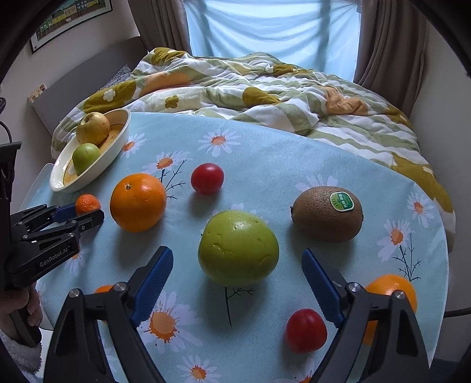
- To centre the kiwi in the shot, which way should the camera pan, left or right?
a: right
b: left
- a
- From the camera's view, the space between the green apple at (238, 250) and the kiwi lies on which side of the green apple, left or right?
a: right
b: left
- a
